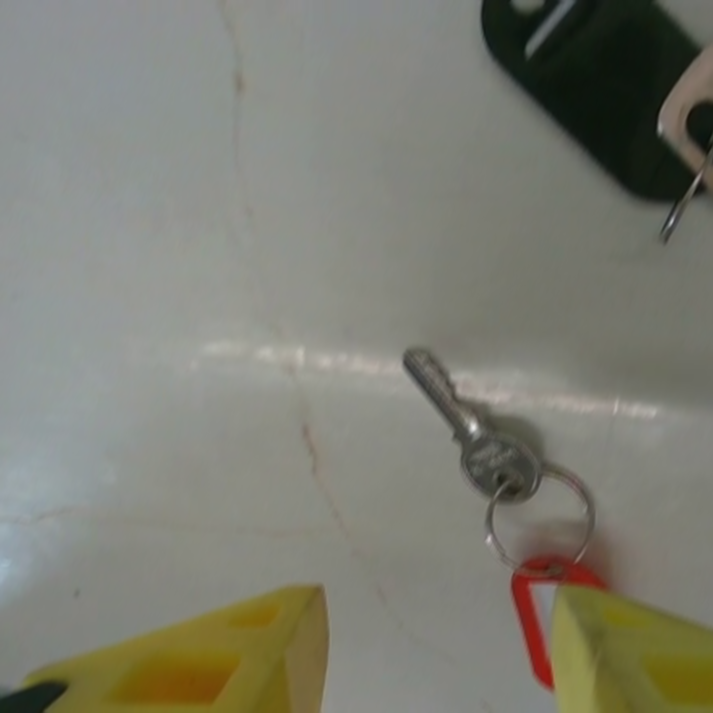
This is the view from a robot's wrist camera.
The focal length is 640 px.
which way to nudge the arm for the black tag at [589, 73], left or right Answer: right
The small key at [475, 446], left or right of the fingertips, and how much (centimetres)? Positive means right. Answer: +0.8
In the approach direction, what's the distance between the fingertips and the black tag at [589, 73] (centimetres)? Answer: 4.3
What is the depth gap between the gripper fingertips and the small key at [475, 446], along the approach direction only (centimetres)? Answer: 4.6
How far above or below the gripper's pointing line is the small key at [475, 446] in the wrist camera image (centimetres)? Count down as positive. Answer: -0.1
